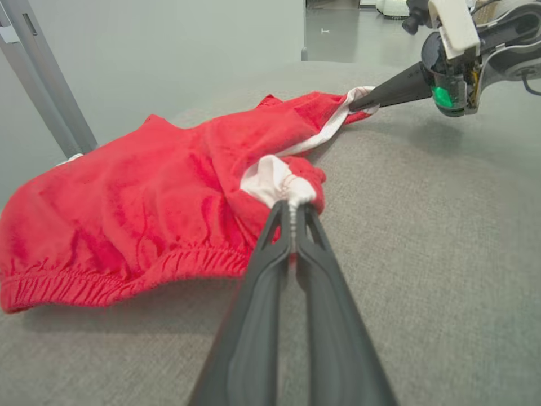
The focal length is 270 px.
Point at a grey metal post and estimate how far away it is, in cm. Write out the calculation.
Pixel: (36, 79)
Opposite edges: (20, 82), (56, 62)
Apparent size = sqrt((56 - 20)^2 + (82 - 62)^2) = 41 px
True size ≈ 6.9 cm
Distance = focal length * true size / apparent size = 270 * 6.9 / 41 = 45.4 cm
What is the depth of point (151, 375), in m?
0.13
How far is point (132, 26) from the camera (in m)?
0.58
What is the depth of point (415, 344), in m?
0.14
